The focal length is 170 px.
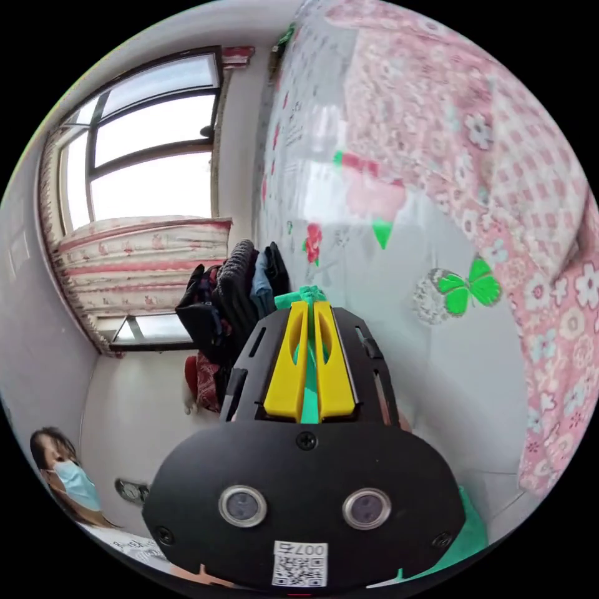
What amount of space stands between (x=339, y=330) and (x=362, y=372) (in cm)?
2.8

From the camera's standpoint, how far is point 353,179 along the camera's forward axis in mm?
170

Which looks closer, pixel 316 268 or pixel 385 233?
pixel 385 233

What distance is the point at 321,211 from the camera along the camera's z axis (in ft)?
0.839

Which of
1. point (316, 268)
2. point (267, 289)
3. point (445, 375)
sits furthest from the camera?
point (267, 289)

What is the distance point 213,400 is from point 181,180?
6.555 feet

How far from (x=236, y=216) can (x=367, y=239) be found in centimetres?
151.2

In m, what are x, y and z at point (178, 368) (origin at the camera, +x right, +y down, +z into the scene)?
(-1.321, 0.678, 1.569)

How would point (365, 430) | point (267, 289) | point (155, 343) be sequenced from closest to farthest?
point (365, 430) < point (267, 289) < point (155, 343)

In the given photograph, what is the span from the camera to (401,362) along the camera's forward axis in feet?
0.446

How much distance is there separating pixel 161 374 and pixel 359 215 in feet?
7.449

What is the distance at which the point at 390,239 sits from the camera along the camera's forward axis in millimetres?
138

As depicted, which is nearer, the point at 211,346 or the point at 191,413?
the point at 211,346

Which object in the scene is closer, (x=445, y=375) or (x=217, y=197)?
(x=445, y=375)

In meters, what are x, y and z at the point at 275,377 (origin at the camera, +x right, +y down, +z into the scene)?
(-0.011, 0.031, 0.071)

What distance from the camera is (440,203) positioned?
0.084 metres

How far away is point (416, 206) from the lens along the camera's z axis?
10.4 cm

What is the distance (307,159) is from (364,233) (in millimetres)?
252

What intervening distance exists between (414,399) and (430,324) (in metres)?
0.067

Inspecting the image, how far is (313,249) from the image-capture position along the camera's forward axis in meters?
0.302

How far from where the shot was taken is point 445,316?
95 millimetres

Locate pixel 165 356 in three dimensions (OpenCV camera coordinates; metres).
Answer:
(-1.516, 0.569, 1.586)

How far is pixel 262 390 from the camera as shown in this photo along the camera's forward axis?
6.6 cm
